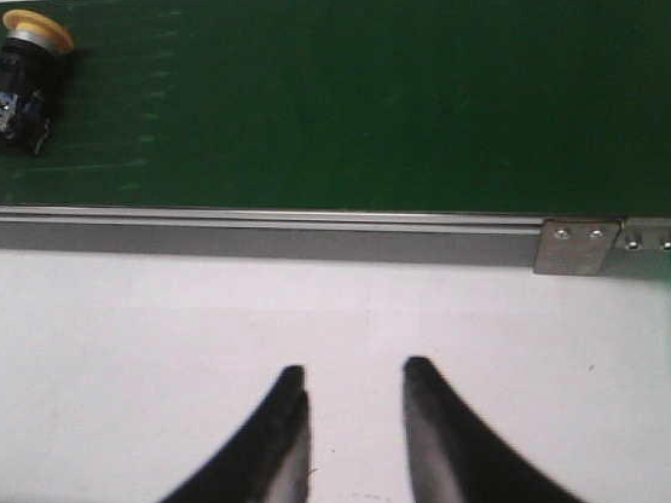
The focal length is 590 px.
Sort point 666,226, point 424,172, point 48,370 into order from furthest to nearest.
1. point 48,370
2. point 424,172
3. point 666,226

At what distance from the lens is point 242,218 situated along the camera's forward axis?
0.315 metres

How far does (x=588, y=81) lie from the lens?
29.5 centimetres

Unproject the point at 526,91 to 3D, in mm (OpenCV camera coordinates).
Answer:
(97, -81, 300)

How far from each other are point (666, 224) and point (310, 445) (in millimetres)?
227

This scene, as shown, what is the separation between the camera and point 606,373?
1.013 ft

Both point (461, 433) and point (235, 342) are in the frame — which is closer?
point (461, 433)

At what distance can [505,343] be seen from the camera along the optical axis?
0.325m

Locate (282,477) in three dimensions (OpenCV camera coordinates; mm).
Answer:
(-7, 29, 76)

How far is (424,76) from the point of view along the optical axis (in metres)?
0.316

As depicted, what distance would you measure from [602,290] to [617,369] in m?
0.043

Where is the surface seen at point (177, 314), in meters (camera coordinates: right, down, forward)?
(-0.098, 0.039, 0.373)

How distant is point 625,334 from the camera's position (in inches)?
12.36

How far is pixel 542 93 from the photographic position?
29.8 cm

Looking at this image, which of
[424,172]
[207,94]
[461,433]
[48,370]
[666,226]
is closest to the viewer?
[461,433]

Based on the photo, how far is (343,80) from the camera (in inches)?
12.81

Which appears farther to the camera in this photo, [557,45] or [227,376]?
[227,376]

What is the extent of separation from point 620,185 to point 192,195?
21.2 centimetres

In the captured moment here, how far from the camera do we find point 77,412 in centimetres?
35.9

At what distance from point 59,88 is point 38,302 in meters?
0.137

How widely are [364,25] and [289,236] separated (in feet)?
0.437

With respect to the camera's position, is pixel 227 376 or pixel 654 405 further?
pixel 227 376

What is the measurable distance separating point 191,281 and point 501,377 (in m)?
0.196
